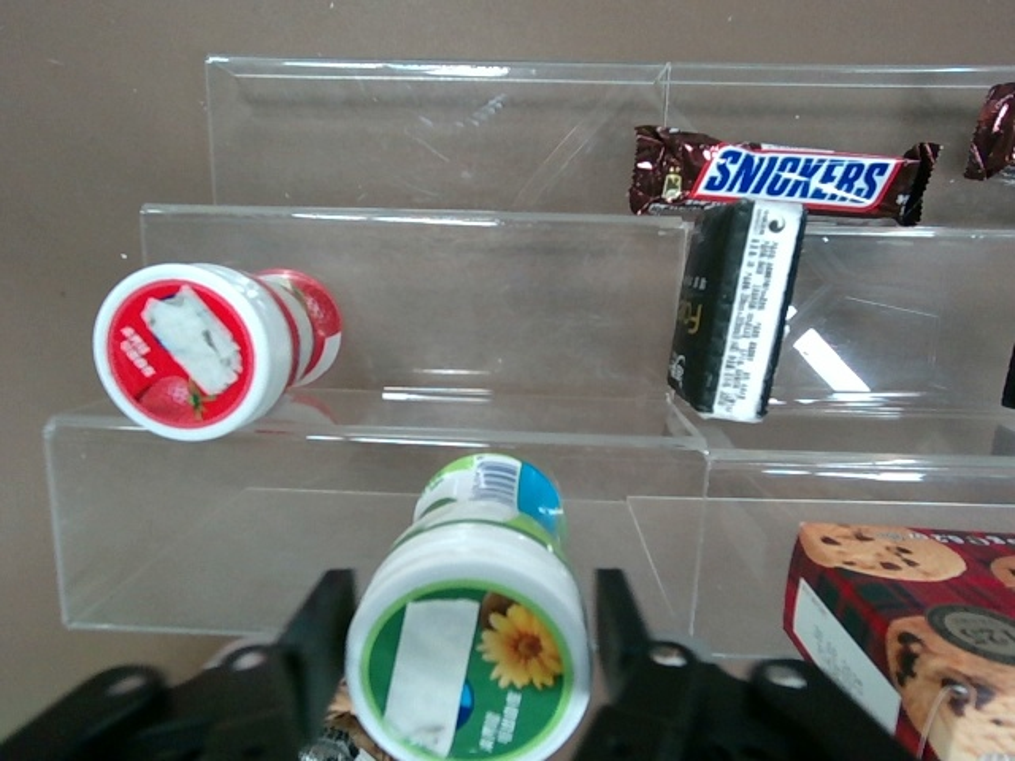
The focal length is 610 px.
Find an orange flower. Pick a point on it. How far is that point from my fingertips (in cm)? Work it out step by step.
Where the fingertips would meet: pixel (476, 591), depth ≈ 15.5 cm
Orange flower: pixel (516, 642), depth ≈ 12.9 cm
Ahead = object depth − fingertip depth = 12.9 − 15.5 = -2.6 cm
Right of the fingertips ≈ 1.0 cm
Down from the fingertips ≈ 0.2 cm
Distance = √(ahead² + right² + down²) = √((-2.6)² + 1.0² + 0.2²) = 2.8 cm
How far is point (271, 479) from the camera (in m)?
0.24
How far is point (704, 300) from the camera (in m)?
0.21
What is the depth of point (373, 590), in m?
0.13
